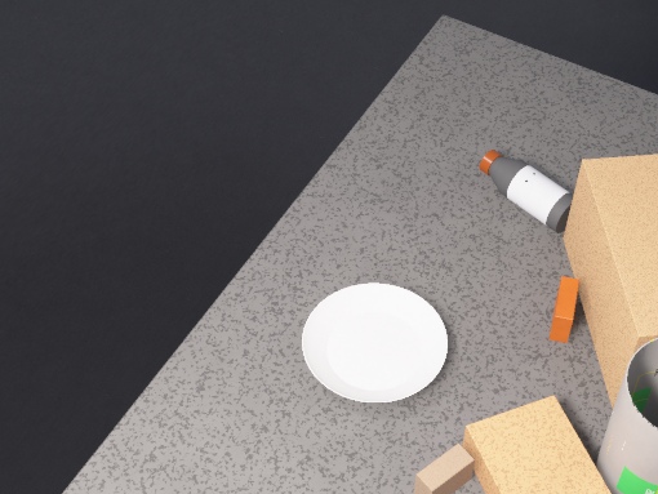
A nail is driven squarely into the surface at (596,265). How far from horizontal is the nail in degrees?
0
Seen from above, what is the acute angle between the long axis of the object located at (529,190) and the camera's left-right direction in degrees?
46
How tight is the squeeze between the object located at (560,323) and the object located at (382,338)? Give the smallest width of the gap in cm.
11.7
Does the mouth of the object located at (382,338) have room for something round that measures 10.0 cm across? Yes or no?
yes
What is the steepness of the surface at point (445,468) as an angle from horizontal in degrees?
1
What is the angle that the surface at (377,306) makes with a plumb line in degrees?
60
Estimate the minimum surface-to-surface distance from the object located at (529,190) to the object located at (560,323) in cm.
8.9
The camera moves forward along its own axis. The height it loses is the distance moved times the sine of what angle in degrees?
50
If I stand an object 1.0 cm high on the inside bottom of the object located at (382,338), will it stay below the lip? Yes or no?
yes
